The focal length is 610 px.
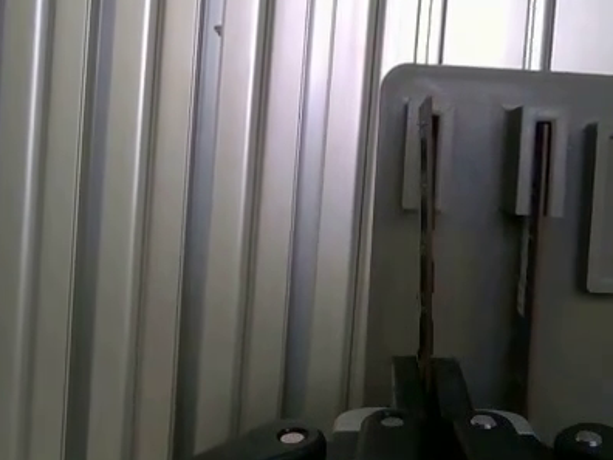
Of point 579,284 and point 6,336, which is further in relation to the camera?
point 6,336

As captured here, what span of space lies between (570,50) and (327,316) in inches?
5.15

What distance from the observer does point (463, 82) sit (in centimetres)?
20.7

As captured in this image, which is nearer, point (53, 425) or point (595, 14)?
point (595, 14)

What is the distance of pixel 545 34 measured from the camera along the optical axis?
0.681 ft

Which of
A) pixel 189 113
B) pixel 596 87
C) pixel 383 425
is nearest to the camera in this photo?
pixel 383 425

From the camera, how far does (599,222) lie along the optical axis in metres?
0.20

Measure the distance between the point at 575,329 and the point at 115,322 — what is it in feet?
0.55

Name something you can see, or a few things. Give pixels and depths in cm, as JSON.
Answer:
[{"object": "ram", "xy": [426, 230], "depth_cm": 20.4}]

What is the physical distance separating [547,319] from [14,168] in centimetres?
20.1

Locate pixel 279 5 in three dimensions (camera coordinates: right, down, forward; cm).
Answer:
(-1.0, -8.1, 21.9)

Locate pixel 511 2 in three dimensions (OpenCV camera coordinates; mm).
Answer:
(74, -82, 208)

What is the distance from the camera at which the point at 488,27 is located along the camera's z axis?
0.689 feet

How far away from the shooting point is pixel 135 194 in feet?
0.76

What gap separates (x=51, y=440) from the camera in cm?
24.5

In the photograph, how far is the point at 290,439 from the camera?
10.9 cm

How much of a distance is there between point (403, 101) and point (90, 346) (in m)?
0.15

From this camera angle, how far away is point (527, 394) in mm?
212
